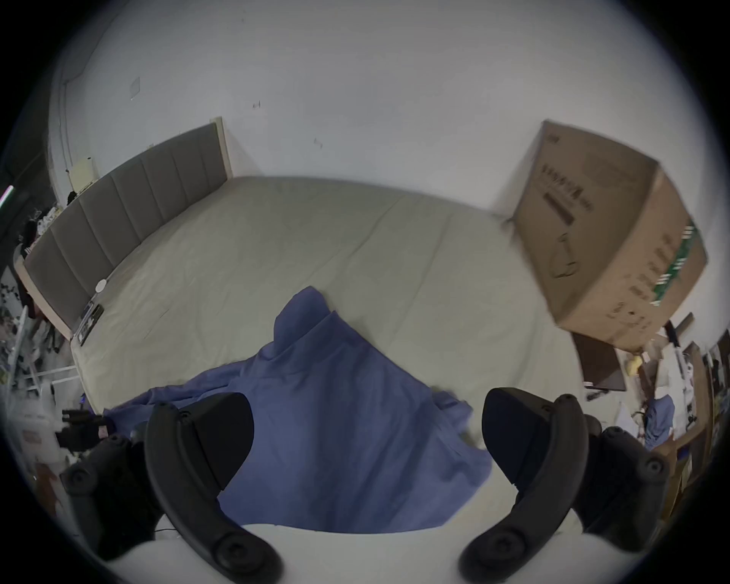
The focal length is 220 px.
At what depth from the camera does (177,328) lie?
345 mm

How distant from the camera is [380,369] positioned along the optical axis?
0.330 m

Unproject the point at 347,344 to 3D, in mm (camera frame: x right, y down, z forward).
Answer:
(-29, 88, 358)

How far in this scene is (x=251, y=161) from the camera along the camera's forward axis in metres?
0.926

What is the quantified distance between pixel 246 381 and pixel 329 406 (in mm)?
141

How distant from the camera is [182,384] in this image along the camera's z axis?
0.271 m

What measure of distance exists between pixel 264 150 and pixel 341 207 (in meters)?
0.636

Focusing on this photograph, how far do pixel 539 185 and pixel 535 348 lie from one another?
0.622 metres

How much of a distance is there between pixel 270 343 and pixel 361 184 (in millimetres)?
756

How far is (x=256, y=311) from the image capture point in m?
0.392

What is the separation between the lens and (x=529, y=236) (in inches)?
24.87

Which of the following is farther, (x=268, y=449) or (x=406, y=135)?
(x=406, y=135)

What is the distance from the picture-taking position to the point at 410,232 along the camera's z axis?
0.606m

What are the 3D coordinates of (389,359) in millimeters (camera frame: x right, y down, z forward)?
(41, 110, 346)

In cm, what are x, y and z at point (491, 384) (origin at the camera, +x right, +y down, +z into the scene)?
(22.2, 16.1, 31.5)

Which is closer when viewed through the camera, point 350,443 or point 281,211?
point 350,443

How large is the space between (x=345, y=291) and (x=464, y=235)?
44.4 centimetres

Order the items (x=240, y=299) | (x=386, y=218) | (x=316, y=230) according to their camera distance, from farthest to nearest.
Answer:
(x=386, y=218)
(x=316, y=230)
(x=240, y=299)

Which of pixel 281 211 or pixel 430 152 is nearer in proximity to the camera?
pixel 281 211

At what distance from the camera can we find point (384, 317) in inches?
15.80

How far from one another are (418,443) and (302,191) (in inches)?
34.29

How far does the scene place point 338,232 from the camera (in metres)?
0.585

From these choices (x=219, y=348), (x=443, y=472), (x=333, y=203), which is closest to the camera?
(x=443, y=472)
